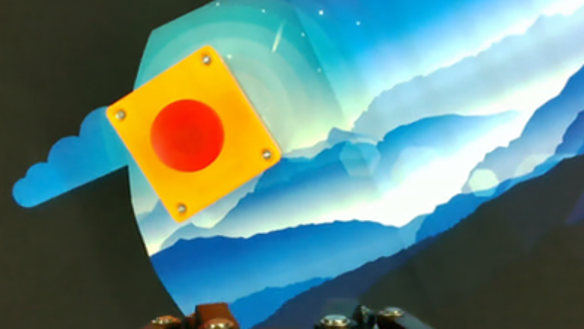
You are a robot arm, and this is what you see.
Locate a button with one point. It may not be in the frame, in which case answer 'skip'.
(189, 133)
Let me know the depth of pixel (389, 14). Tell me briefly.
In camera coordinates, pixel (389, 14) has a depth of 42.2 cm.
